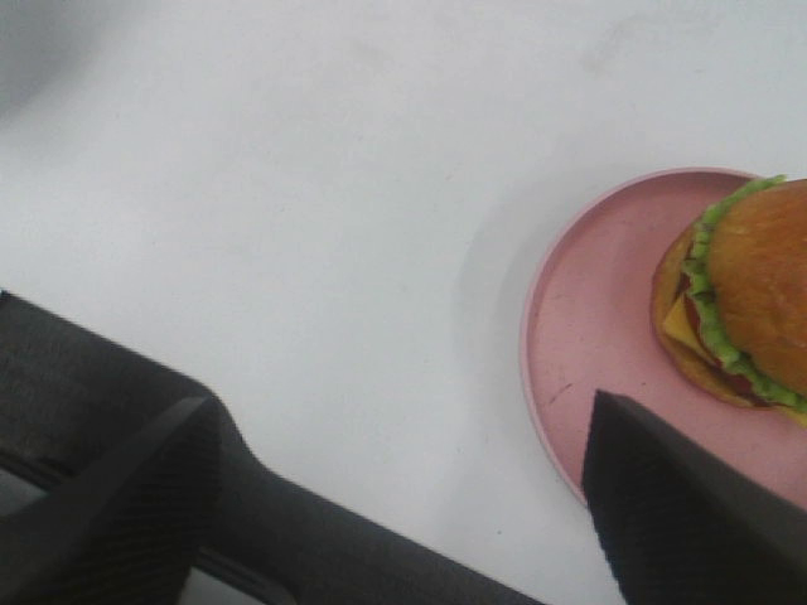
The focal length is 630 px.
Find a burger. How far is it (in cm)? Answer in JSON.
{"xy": [729, 280], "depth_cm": 28.7}
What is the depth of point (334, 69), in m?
0.40
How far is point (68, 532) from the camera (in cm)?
7.2
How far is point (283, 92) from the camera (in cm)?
39.8
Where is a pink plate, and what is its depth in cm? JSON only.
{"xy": [586, 333], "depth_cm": 35.1}
